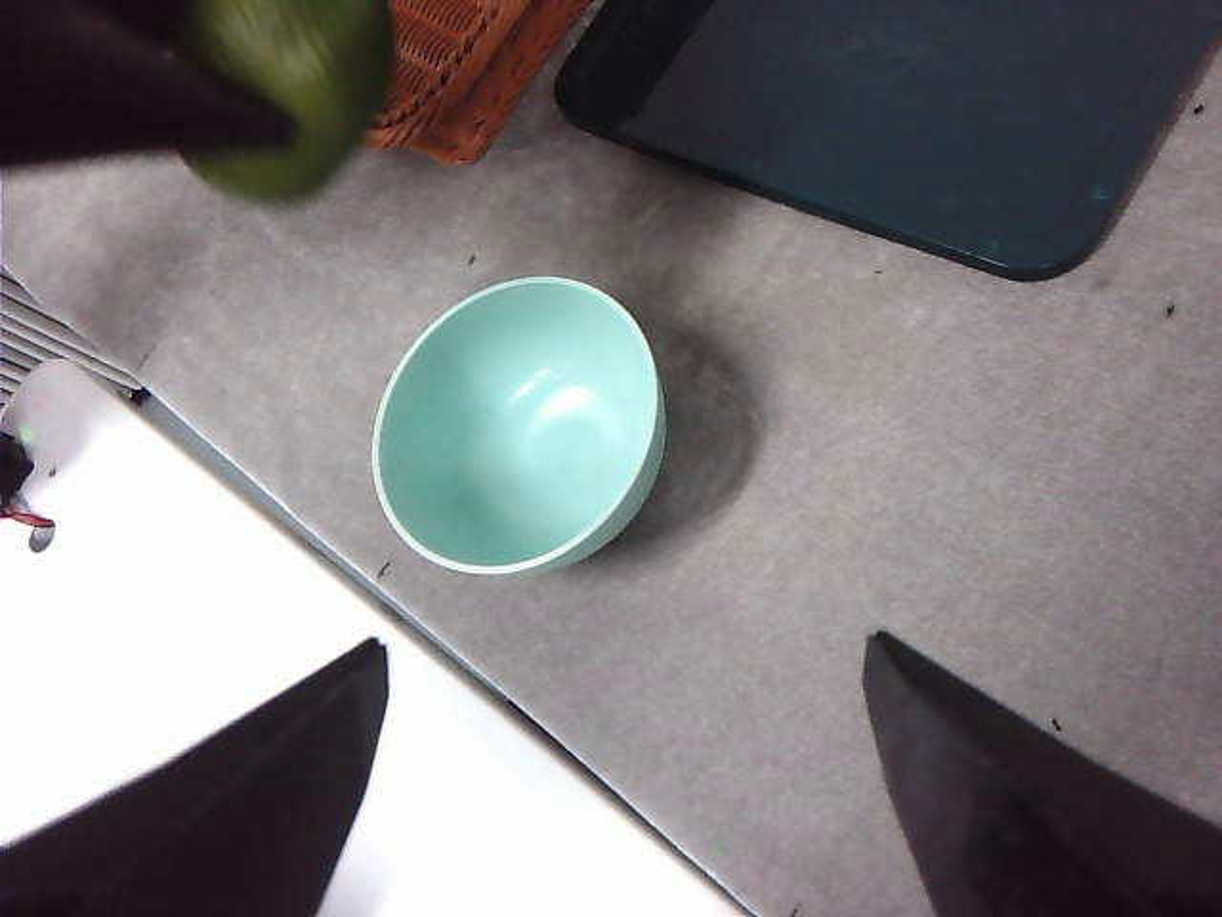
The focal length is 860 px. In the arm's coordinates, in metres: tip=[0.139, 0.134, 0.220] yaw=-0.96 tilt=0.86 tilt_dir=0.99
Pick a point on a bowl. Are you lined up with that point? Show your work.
Bowl: at (520, 426)
Where the gripper would land if lowered straight down: (858, 762)
Offset right in the picture ≈ -0.129 m
Offset up in the picture ≈ 0.142 m
Picture right, in the arm's axes = (cos(yaw), sin(yaw)) = (cos(-0.96), sin(-0.96)) = (0.574, -0.819)
Picture up, in the arm's axes = (-sin(yaw), cos(yaw)) = (0.819, 0.574)
Move = offset right * picture right + offset up * picture up = -0.129 * (0.574, -0.819) + 0.142 * (0.819, 0.574) = (0.042, 0.187) m
New position = tip + move = (0.139, 0.134) + (0.042, 0.187) = (0.181, 0.321) m
Length of the move = sqrt(0.042^2 + 0.187^2) = 0.192 m
Lined up (within 0.02 m)? 0.192 >= 0.02, so no
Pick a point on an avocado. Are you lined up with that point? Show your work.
Avocado: at (289, 86)
Where the gripper would land if lowered straight down: (858, 762)
Offset right in the picture ≈ -0.069 m
Offset up in the picture ≈ 0.119 m
Picture right, in the arm's axes = (cos(yaw), sin(yaw)) = (cos(-0.96), sin(-0.96)) = (0.574, -0.819)
Picture up, in the arm's axes = (-sin(yaw), cos(yaw)) = (0.819, 0.574)
Move = offset right * picture right + offset up * picture up = -0.069 * (0.574, -0.819) + 0.119 * (0.819, 0.574) = (0.058, 0.125) m
New position = tip + move = (0.139, 0.134) + (0.058, 0.125) = (0.197, 0.259) m
Length of the move = sqrt(0.058^2 + 0.125^2) = 0.138 m
Lined up (within 0.02 m)? 0.138 >= 0.02, so no
